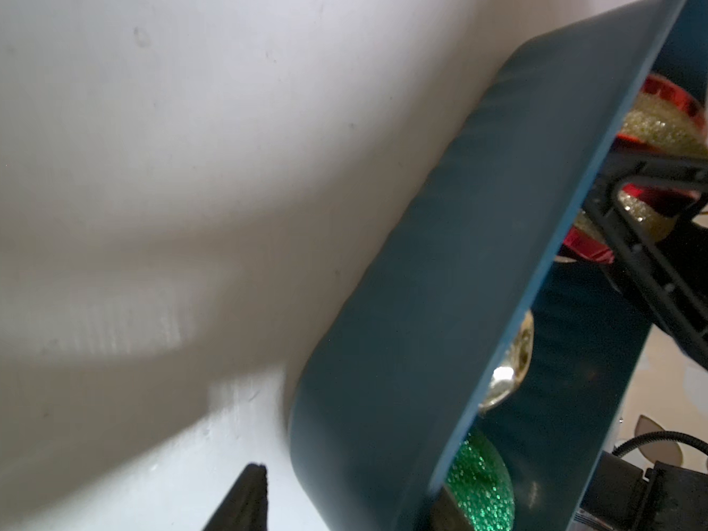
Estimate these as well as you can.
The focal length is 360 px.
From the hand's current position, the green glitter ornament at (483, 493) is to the right.
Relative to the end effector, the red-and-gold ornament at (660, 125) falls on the right.
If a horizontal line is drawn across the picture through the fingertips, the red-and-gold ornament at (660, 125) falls above it.
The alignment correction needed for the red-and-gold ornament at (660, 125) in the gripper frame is 12 centimeters right and 8 centimeters up.
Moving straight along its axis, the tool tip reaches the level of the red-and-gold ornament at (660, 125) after 8 centimeters.
